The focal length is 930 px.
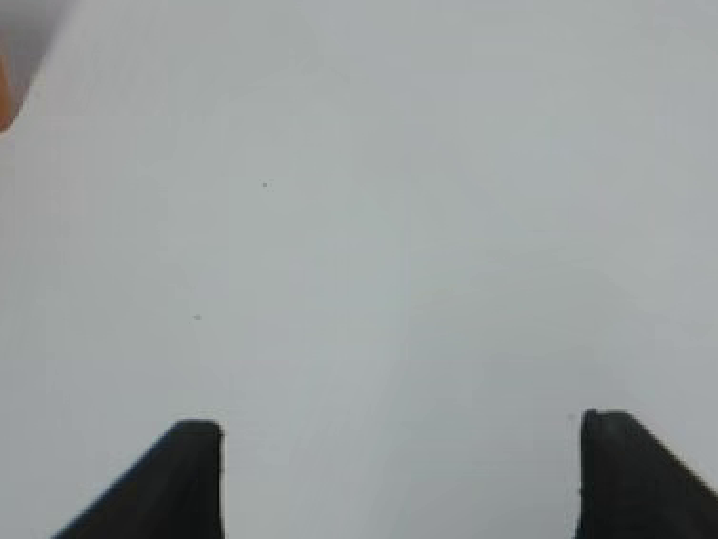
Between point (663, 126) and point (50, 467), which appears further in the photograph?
point (663, 126)

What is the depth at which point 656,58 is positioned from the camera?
0.507m

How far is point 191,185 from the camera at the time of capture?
454mm

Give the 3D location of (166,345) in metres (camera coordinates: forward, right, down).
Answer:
(0.399, -0.081, 0.032)

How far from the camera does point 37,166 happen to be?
0.462 m

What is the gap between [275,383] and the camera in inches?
15.21

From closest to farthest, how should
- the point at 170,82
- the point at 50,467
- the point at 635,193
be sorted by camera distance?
the point at 50,467, the point at 635,193, the point at 170,82

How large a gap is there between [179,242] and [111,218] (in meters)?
0.036

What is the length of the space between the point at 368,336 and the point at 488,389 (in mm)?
56

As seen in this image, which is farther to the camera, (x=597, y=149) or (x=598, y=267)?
(x=597, y=149)

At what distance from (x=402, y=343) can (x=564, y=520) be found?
0.100 metres

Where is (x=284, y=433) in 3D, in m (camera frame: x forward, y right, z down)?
(0.373, -0.029, 0.065)

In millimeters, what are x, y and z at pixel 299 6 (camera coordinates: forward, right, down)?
(536, -33, -148)

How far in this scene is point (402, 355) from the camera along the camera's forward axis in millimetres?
394

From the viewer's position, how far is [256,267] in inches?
16.66

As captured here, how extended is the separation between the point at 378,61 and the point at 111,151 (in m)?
0.147

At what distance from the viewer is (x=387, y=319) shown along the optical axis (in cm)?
40.5

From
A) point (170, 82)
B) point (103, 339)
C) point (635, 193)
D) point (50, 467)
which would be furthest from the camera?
point (170, 82)

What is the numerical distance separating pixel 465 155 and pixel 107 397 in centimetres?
20.5

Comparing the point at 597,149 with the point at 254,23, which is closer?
the point at 597,149

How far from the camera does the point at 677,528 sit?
0.086 metres

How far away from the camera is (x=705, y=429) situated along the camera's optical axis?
0.371m
